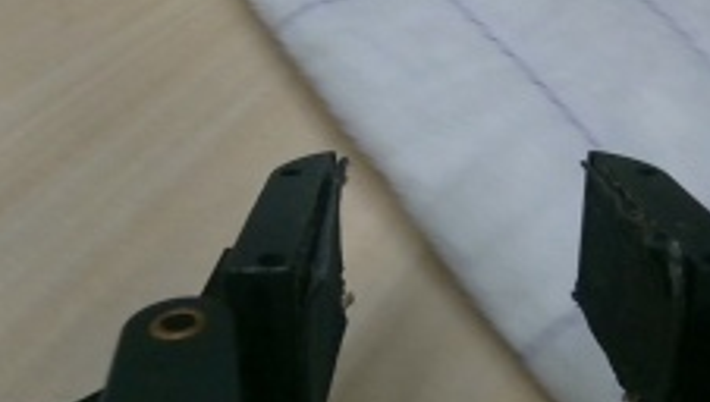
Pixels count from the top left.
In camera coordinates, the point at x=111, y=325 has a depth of 13.5 cm.
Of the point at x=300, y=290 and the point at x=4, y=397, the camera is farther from the point at x=4, y=397.
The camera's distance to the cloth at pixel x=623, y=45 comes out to 17.7 cm.
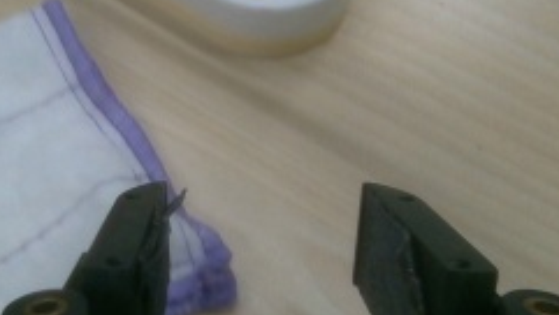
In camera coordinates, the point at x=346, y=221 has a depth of 16.5 cm.
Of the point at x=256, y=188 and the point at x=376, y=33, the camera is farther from the point at x=376, y=33.
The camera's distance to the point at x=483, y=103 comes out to 19.1 cm.
